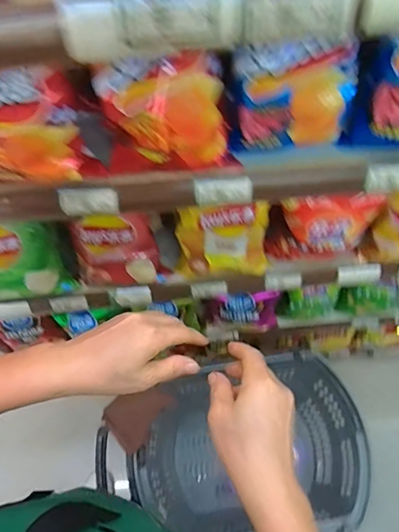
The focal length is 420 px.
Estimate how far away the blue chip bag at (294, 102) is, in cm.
40.5
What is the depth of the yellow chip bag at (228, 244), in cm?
65.8
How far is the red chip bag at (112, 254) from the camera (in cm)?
65.6
